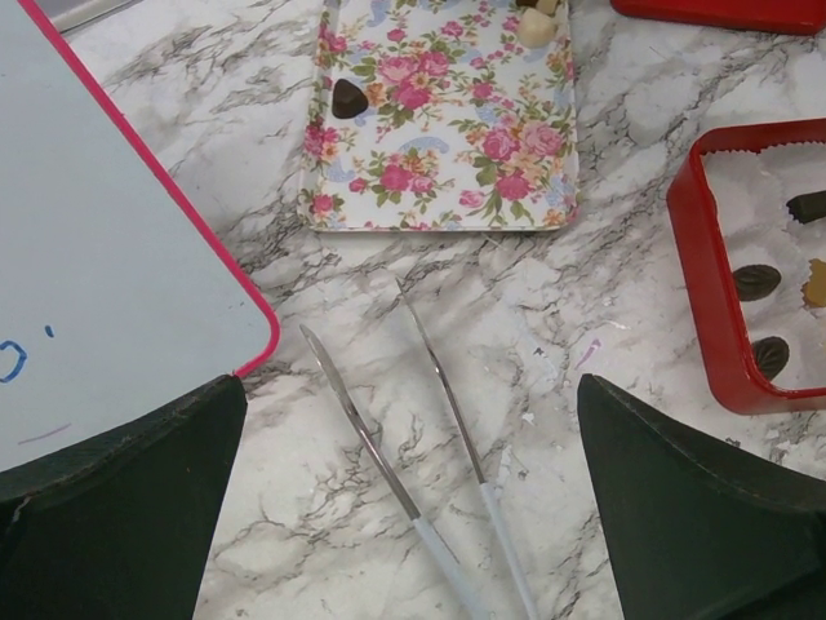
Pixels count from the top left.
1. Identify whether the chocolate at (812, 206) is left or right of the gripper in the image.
right
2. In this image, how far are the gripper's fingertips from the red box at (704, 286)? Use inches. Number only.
11.4
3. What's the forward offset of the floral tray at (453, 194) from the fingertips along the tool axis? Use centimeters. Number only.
27.0
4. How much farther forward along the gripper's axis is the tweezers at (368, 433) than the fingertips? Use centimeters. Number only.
9.4
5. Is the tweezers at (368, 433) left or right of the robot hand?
left
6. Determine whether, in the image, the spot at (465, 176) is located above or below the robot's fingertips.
above
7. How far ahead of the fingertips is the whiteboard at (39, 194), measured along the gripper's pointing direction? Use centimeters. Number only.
15.7
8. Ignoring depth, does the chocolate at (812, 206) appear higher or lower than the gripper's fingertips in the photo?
higher
